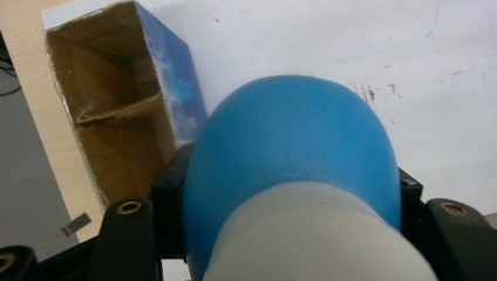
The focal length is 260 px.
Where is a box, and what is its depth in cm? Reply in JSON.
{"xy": [121, 63], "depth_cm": 37.3}
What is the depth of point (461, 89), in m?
0.39
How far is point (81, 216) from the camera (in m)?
0.47
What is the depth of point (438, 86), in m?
0.39
